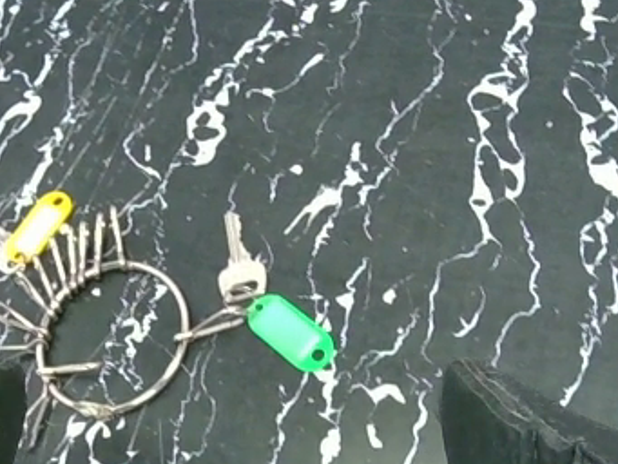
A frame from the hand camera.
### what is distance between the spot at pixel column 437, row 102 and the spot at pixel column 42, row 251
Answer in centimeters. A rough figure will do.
My estimate is 23 cm.

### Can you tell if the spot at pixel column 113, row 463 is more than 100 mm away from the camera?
Yes

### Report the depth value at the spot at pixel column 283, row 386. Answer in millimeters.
Roughly 331 mm.

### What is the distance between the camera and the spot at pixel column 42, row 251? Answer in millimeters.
Depth: 393 mm.

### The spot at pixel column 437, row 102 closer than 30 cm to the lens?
No

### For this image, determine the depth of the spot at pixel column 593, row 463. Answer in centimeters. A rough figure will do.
The depth is 9 cm.

